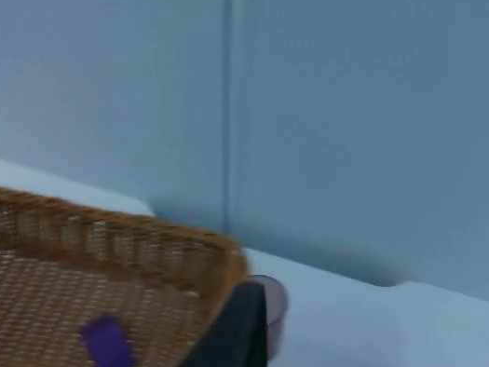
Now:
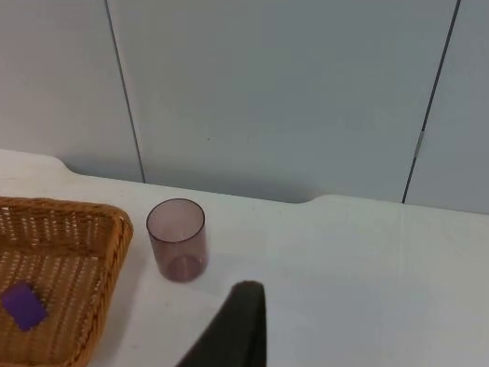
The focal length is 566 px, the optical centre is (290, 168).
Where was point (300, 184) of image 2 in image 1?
[387, 267]
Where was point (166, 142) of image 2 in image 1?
[255, 205]
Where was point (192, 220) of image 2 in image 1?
[276, 295]
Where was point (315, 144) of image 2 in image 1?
[411, 229]
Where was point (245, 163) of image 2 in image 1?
[333, 236]
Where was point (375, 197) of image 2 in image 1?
[468, 293]
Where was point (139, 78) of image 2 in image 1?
[241, 140]
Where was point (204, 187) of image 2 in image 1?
[285, 254]
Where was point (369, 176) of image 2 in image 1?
[465, 270]
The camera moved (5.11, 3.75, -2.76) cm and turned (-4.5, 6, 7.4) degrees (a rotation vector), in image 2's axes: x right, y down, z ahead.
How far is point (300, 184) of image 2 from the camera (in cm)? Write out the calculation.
In image 1: (387, 267)
Lens distortion: small
Corrected for the turn = (387, 267) rotated by (4.5, -6, -7.4) degrees = (335, 212)
Shift in x = 335 − 300 = 35 px
Pixels from centre = 335 − 290 = 45 px
Depth = (focal length × move right − pixels from centre × move ahead) ÷ shift = (566 × 5.11 − 45 × (-2.76)) ÷ 35 = (2892.26 − (-124.2)) ÷ 35 = 3016.46 ÷ 35 = 86.2 cm
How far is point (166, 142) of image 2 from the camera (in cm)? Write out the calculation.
In image 1: (255, 205)
Lens distortion: small
Corrected for the turn = (255, 205) rotated by (4.5, -6, -7.4) degrees = (197, 169)
Shift in x = 197 − 166 = 31 px
Pixels from centre = 197 − 290 = -93 px
Depth = (focal length × move right − pixels from centre × move ahead) ÷ shift = (566 × 5.11 − (-93) × (-2.76)) ÷ 31 = (2892.26 − 256.68) ÷ 31 = 2635.58 ÷ 31 = 85.0 cm
